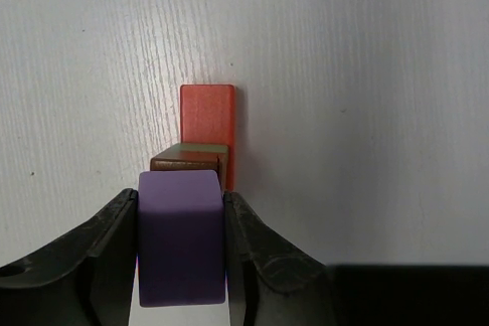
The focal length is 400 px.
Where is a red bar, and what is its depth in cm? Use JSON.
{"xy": [207, 105], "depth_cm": 21.5}
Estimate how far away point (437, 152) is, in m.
0.230
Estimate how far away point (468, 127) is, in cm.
22.6
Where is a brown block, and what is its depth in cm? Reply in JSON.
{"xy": [182, 155], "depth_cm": 17.6}
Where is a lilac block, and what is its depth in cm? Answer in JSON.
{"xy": [180, 208], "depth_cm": 13.2}
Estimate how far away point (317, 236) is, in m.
0.247
